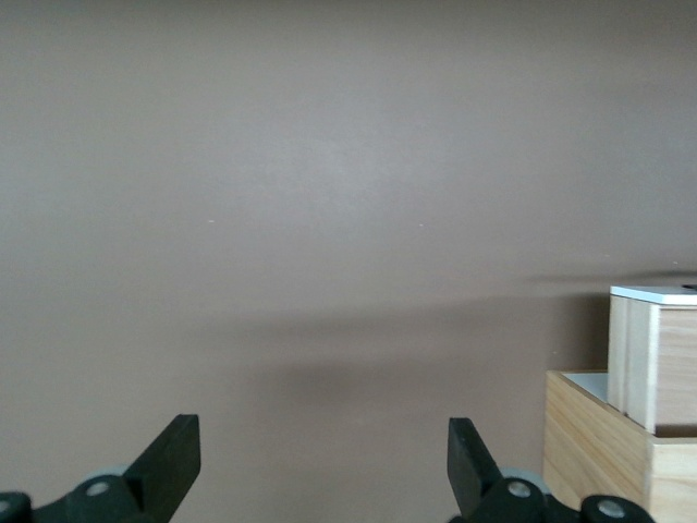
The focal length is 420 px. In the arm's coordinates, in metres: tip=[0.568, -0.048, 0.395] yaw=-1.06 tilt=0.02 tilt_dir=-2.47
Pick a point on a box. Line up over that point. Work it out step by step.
Box: pixel (651, 360)
Where the gripper would land: (343, 279)
Gap right in the image ≈ 0.302 m
Gap up in the image ≈ -0.064 m
Image right, in the arm's axes = (cos(yaw), sin(yaw)) = (cos(-1.06), sin(-1.06)) = (0.489, -0.872)
Image up, in the arm's axes = (-sin(yaw), cos(yaw)) = (0.872, 0.489)
Move = gap right × image right + gap up × image up = 0.302 × (0.489, -0.872) + (-0.064) × (0.872, 0.489) = (0.092, -0.295) m
Goal = tip + move = (0.568, -0.048) + (0.092, -0.295) = (0.660, -0.343) m
Distance to move = √(0.092² + (-0.295)²) = 0.309 m
Already lined up (within 0.02 m)? 0.309 ≥ 0.02, so no
